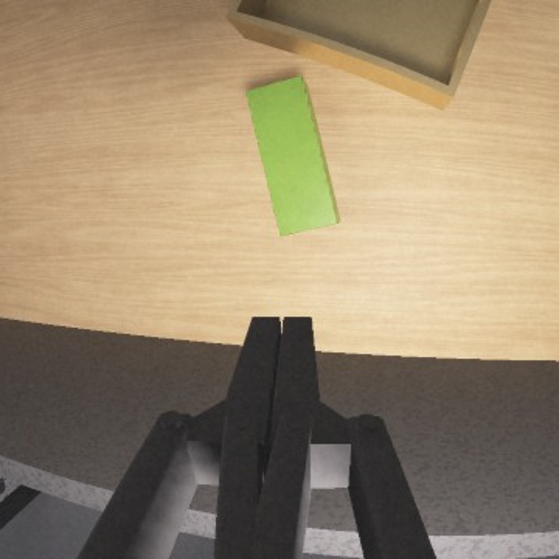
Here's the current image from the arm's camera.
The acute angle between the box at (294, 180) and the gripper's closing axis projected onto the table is 77 deg.
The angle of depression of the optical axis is 74 deg.
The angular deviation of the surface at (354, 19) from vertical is 90 deg.
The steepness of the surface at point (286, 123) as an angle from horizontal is 0 deg.
